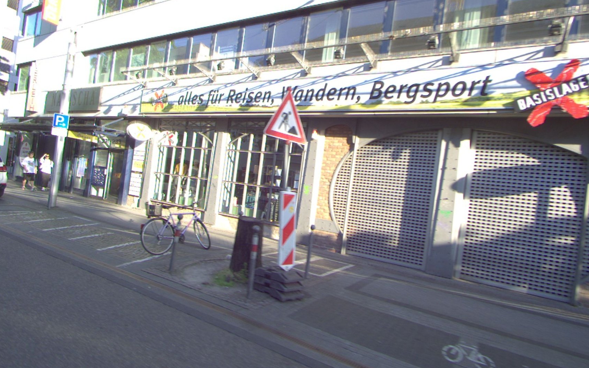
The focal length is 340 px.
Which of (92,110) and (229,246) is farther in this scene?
(92,110)

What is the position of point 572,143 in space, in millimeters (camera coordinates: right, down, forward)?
(5633, -779, 7007)

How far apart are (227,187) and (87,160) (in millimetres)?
8638

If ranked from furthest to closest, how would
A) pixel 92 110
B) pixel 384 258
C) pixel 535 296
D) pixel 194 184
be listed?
pixel 92 110 > pixel 194 184 > pixel 384 258 > pixel 535 296

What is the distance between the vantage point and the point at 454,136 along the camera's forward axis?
26.5 ft

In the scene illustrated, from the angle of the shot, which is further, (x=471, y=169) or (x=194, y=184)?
(x=194, y=184)

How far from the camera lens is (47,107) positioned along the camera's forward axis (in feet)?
57.3

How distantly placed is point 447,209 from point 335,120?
12.4ft

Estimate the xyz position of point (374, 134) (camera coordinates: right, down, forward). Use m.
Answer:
(2.14, -1.25, 9.16)

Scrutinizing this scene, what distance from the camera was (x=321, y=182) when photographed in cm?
988

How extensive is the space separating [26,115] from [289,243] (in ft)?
68.5

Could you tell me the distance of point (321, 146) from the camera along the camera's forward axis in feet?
32.5

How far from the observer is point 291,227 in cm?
501

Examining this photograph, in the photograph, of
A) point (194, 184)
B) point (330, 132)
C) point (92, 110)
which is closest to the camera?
point (330, 132)

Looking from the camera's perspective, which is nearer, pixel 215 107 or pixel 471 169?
pixel 471 169

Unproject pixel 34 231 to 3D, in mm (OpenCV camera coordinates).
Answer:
(-5834, 1038, 7602)

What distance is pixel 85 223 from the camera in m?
9.22

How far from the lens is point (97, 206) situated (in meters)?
13.5

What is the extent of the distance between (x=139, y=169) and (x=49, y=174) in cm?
606

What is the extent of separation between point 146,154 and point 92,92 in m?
4.19

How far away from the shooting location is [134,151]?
14.6m

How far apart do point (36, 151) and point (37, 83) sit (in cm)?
360

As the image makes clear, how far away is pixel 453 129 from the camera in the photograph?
813 centimetres
